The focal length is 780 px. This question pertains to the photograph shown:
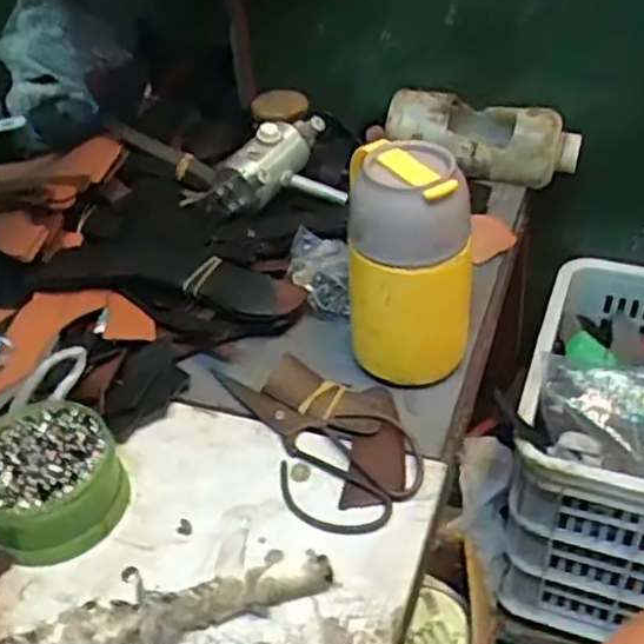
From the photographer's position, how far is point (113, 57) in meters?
0.976

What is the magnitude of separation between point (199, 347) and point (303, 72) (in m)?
0.533

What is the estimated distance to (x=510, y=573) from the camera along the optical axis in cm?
94.2

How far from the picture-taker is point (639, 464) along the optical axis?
77.9 cm

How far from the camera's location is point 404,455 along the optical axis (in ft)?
1.956

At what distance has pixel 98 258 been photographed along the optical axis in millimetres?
760

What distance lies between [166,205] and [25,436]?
30.4cm

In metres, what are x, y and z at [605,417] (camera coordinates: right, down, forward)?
(0.299, 0.101, 0.812)

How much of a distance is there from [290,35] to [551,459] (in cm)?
61.9

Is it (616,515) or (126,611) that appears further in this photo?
(616,515)

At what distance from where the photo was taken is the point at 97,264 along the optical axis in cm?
75.4

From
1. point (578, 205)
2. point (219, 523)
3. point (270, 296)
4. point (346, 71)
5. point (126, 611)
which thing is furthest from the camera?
point (346, 71)

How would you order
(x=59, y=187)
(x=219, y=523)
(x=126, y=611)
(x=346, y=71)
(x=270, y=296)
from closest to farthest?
1. (x=126, y=611)
2. (x=219, y=523)
3. (x=270, y=296)
4. (x=59, y=187)
5. (x=346, y=71)

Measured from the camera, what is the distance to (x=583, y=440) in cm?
77.3

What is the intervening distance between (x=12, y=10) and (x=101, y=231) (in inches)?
17.98

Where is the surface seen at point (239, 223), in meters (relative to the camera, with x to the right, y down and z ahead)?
(-0.083, -0.100, 0.787)

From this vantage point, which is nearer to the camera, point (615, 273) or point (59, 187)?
point (59, 187)

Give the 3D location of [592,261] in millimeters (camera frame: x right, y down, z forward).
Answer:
(349, -77, 994)

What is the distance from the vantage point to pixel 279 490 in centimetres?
57.6

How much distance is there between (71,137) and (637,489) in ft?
2.548

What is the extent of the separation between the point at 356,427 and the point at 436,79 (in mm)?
556

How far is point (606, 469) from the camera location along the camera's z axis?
756 mm

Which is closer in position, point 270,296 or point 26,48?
point 270,296
